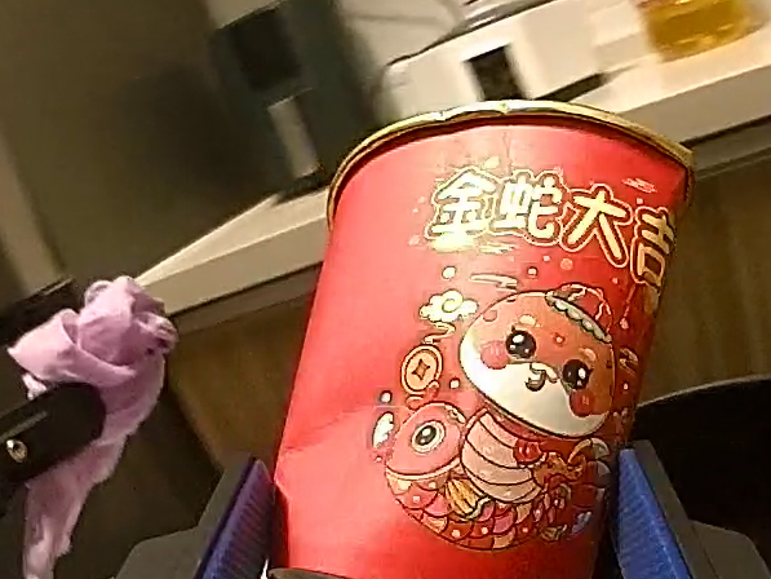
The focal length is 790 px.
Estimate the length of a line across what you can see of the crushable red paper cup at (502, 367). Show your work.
Real size ≈ 5.6 cm
Endpoints: (308, 320), (636, 400)
Apparent size = √((636 - 308)² + (400 - 320)²) = 338 px
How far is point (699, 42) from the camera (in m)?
1.02
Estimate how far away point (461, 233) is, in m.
0.12
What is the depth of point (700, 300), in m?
0.81
